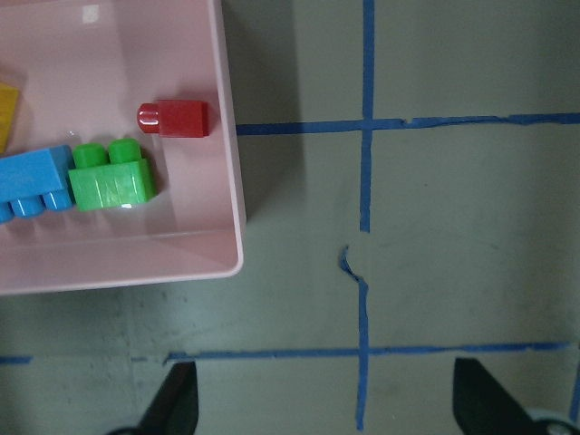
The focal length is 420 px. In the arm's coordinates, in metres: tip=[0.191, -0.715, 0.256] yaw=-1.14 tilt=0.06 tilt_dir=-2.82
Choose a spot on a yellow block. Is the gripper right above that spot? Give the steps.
Yellow block: at (9, 94)
Spot straight below the gripper: (306, 230)
Offset right in the picture ≈ -0.263 m
Offset up in the picture ≈ 0.133 m
Picture right, in the arm's axes = (cos(yaw), sin(yaw)) = (cos(-1.14), sin(-1.14)) = (0.418, -0.909)
Picture up, in the arm's axes = (-sin(yaw), cos(yaw)) = (0.909, 0.418)
Move = offset right × picture right + offset up × picture up = -0.263 × (0.418, -0.909) + 0.133 × (0.909, 0.418) = (0.011, 0.295) m
Target = tip + move = (0.191, -0.715) + (0.011, 0.295) = (0.202, -0.420) m
Length of the move = √(0.011² + 0.295²) = 0.295 m
Lined up (within 0.02 m)? 0.295 ≥ 0.02, so no
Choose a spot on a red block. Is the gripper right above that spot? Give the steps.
Red block: at (169, 118)
Spot straight below the gripper: (306, 230)
Offset right in the picture ≈ -0.115 m
Offset up in the picture ≈ 0.108 m
Picture right, in the arm's axes = (cos(yaw), sin(yaw)) = (cos(-1.14), sin(-1.14)) = (0.418, -0.909)
Picture up, in the arm's axes = (-sin(yaw), cos(yaw)) = (0.909, 0.418)
Move = offset right × picture right + offset up × picture up = -0.115 × (0.418, -0.909) + 0.108 × (0.909, 0.418) = (0.050, 0.150) m
Target = tip + move = (0.191, -0.715) + (0.050, 0.150) = (0.241, -0.565) m
Length of the move = √(0.050² + 0.150²) = 0.158 m
Lined up (within 0.02 m)? 0.158 ≥ 0.02, so no
